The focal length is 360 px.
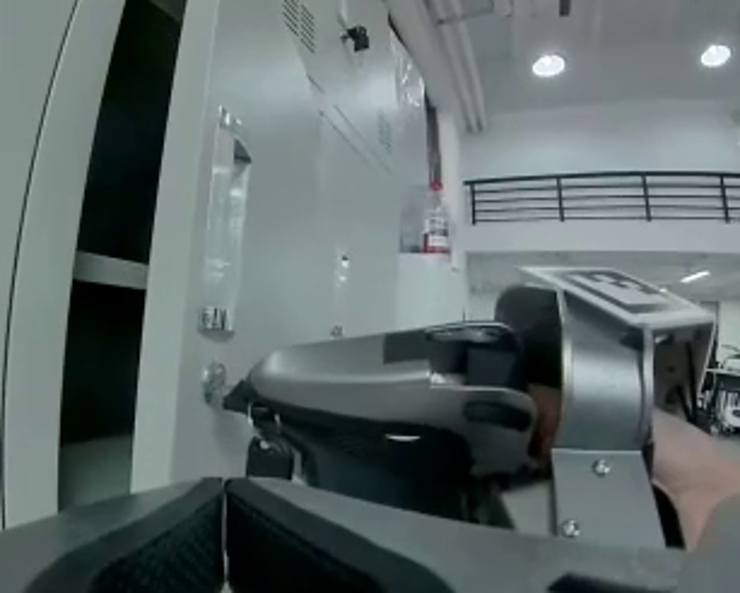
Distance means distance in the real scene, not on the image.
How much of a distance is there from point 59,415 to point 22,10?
0.212m

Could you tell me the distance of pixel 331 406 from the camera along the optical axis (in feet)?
0.435

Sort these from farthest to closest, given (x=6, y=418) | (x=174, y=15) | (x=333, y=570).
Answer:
(x=174, y=15), (x=6, y=418), (x=333, y=570)

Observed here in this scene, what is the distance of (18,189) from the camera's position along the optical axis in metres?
0.106

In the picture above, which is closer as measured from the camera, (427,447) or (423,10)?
(427,447)

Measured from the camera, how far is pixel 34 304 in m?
0.115

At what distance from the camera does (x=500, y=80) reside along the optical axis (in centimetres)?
565.7

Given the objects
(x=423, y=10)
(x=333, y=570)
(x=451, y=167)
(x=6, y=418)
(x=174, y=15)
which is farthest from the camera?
(x=451, y=167)

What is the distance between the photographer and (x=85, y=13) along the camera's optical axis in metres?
0.129

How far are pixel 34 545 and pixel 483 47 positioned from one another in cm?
633.2

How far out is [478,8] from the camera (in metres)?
4.319

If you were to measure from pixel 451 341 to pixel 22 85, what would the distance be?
0.220 m

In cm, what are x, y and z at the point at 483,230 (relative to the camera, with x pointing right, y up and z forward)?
(196.8, 111.7, 661.8)

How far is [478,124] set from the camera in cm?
668.5

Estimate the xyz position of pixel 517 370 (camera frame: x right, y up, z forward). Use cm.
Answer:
(5.4, -2.6, 13.8)

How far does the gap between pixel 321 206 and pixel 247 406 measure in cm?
28.5

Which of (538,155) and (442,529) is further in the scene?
(538,155)

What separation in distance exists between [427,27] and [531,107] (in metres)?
2.717

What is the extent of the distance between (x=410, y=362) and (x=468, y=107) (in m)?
7.116

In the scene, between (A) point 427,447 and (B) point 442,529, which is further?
(A) point 427,447

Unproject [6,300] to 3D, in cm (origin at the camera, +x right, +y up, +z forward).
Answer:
(-15.1, 0.0, 10.2)

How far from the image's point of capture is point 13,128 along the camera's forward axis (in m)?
0.101

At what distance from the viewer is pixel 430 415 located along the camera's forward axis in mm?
126
